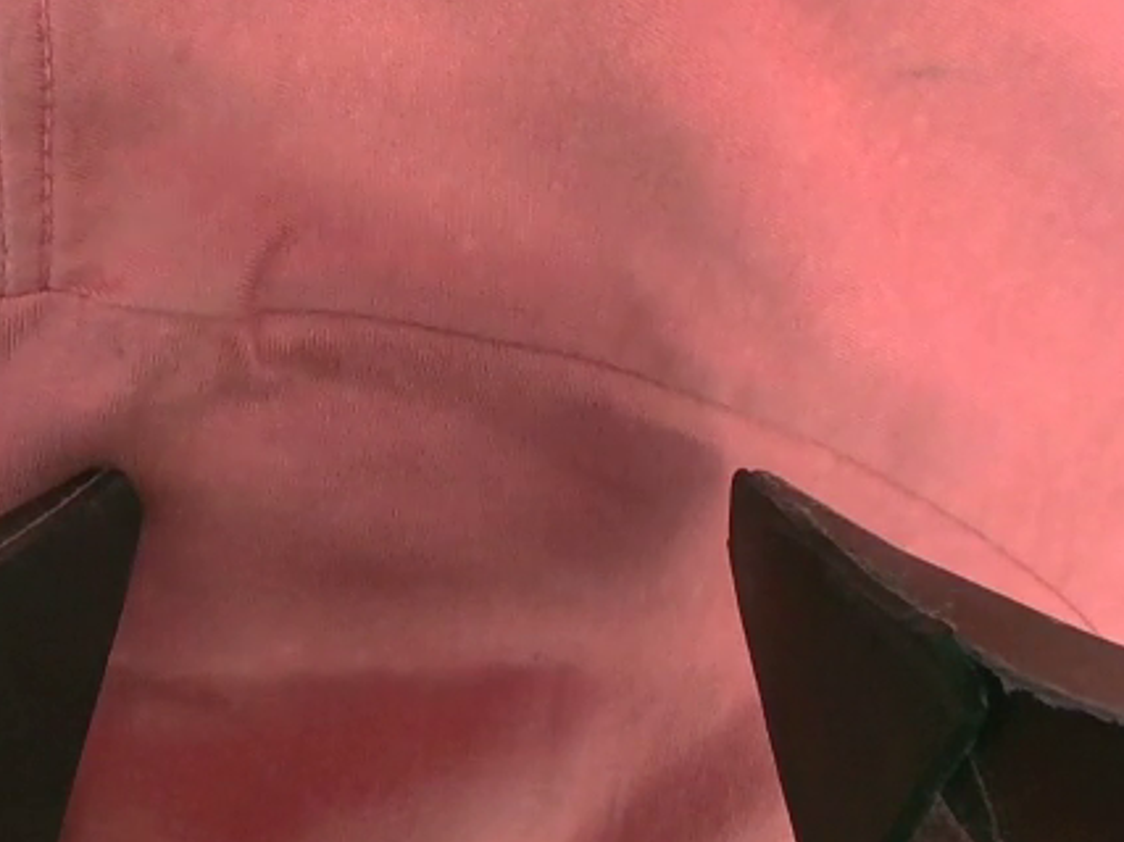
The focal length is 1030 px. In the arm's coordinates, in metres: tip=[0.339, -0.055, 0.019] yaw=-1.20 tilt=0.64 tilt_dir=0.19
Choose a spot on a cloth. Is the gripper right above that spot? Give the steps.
Cloth: at (393, 119)
Spot straight below the gripper: (425, 491)
Error right in the image ≈ -0.004 m
Error up in the image ≈ 0.054 m
Image right, in the arm's axes = (cos(yaw), sin(yaw)) = (cos(-1.20), sin(-1.20)) = (0.362, -0.932)
Image up, in the arm's axes = (-sin(yaw), cos(yaw)) = (0.932, 0.362)
Move = error right · image right + error up · image up = -0.004 · (0.362, -0.932) + 0.054 · (0.932, 0.362) = (0.049, 0.023) m
Goal = tip + move = (0.339, -0.055) + (0.049, 0.023) = (0.388, -0.032) m
Length of the move = √(0.049² + 0.023²) = 0.054 m
Lined up (within 0.02 m)? 0.054 ≥ 0.02, so no
